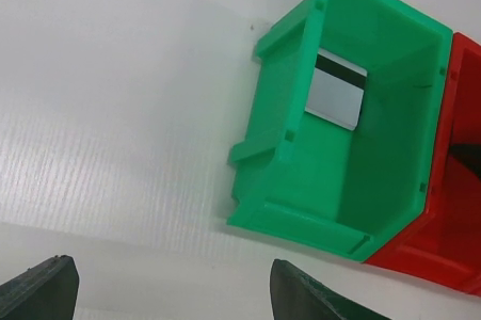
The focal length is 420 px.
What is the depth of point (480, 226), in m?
0.368
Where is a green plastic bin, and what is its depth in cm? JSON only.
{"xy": [321, 185], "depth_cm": 35.3}
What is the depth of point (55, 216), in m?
0.284
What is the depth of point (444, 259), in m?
0.340
